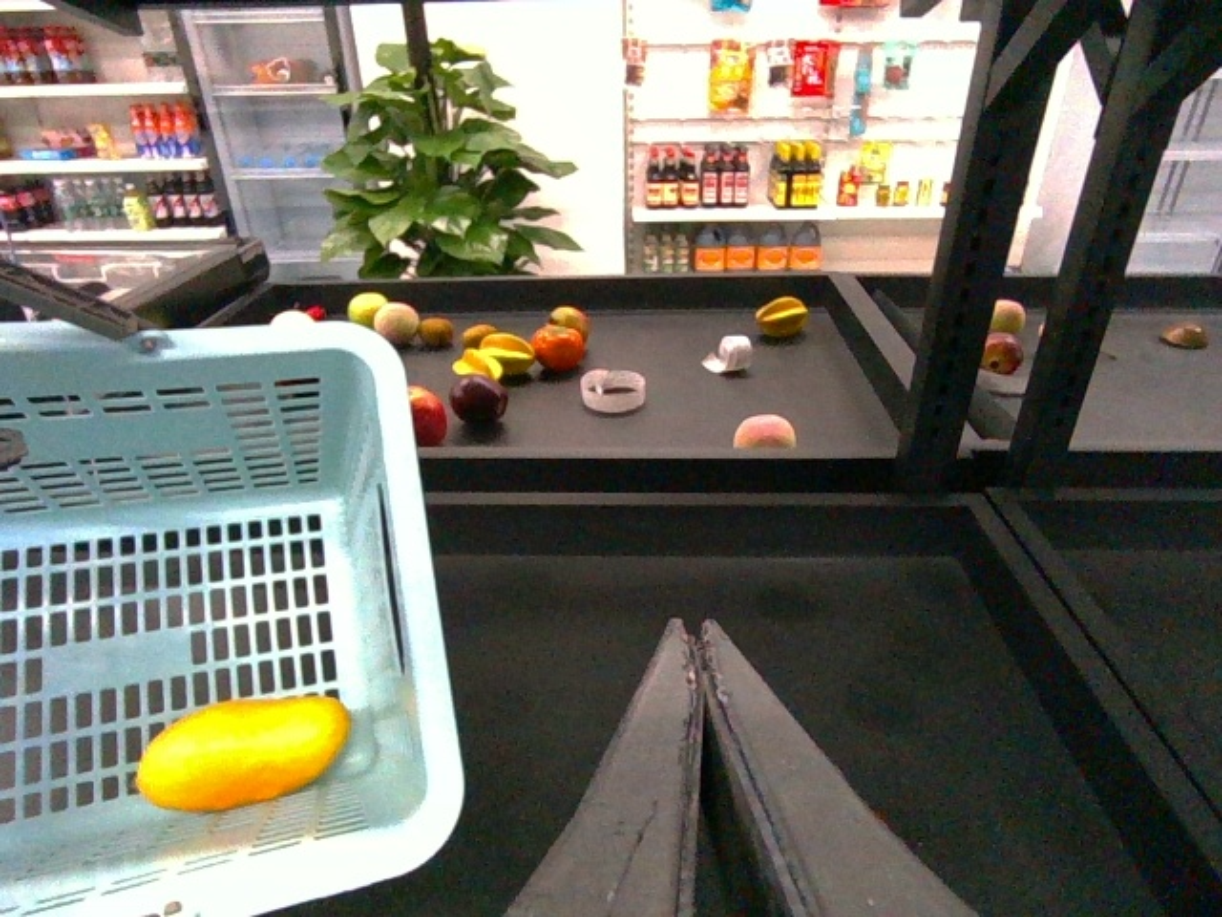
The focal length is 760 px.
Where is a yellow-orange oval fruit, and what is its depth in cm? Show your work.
Pixel: (235, 753)
Opposite edges: (231, 700), (254, 800)
Apparent span = √((254 − 231)² + (800 − 700)²) = 103 px
Actual span ≈ 6.3 cm
Depth = focal length × actual span ÷ apparent span = 760 × 6.3 ÷ 103 = 46.5 cm
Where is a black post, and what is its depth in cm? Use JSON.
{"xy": [1173, 48], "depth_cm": 61.2}
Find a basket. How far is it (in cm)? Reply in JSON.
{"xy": [214, 539], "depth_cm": 54.5}
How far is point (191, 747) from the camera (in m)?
0.45
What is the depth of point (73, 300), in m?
0.35
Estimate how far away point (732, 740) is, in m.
0.08
